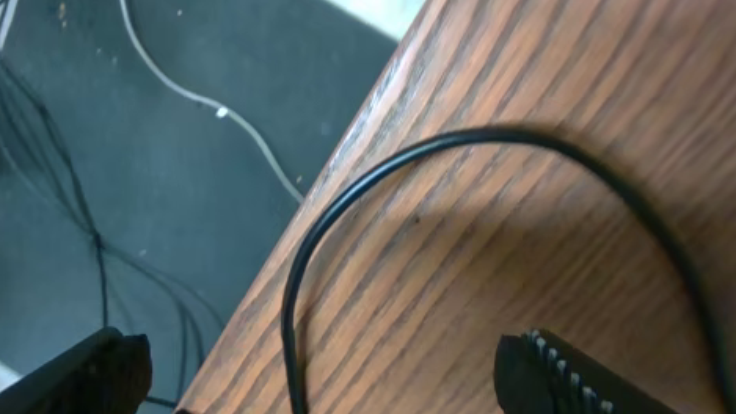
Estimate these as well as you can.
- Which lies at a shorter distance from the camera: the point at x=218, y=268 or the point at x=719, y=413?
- The point at x=719, y=413.
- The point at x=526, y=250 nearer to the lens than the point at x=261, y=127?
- Yep.
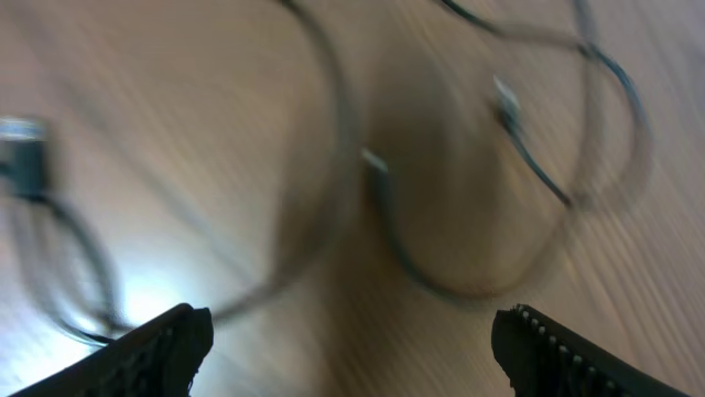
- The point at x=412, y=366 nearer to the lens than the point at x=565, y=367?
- Nope.
